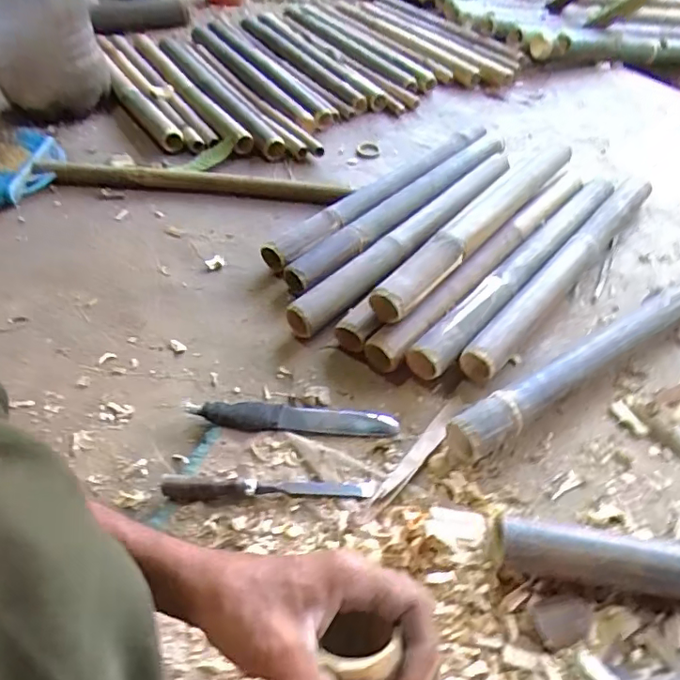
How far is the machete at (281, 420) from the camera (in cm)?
71.9
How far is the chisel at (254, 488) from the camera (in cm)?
64.6
